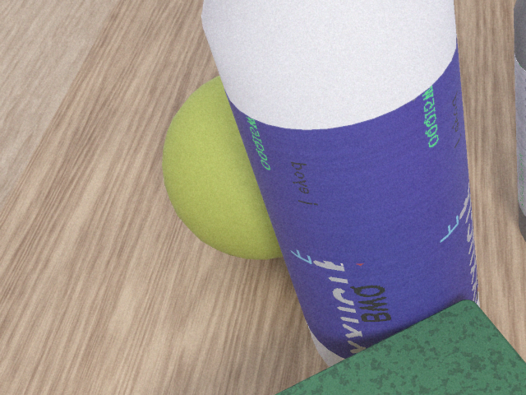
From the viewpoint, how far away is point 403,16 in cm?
17.1

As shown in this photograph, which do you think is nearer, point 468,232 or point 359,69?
point 359,69

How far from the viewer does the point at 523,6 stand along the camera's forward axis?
0.23 meters

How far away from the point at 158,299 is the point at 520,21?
181 millimetres

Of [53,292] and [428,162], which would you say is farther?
[53,292]

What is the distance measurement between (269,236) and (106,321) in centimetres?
8.6

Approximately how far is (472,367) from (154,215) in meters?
0.18

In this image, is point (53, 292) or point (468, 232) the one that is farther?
point (53, 292)

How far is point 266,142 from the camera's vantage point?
0.20m

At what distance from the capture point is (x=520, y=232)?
301 millimetres

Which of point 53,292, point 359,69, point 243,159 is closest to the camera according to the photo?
point 359,69

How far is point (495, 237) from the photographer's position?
0.30 meters

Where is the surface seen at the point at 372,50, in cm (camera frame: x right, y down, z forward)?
(2.5, -3.3, 17.1)

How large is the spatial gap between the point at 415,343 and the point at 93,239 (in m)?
0.18

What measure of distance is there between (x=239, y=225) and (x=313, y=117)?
0.346 ft

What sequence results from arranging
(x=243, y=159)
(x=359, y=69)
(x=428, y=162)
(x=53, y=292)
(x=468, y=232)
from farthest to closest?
(x=53, y=292), (x=243, y=159), (x=468, y=232), (x=428, y=162), (x=359, y=69)

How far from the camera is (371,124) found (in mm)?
184

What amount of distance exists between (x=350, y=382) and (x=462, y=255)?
0.171 feet

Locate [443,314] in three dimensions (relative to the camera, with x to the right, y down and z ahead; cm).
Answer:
(5.6, 3.6, 23.6)

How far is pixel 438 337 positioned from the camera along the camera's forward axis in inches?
9.08

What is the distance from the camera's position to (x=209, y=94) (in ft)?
0.96

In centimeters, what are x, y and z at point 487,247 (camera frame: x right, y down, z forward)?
(8.8, 2.0, 30.0)

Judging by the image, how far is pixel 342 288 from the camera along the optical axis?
0.757ft
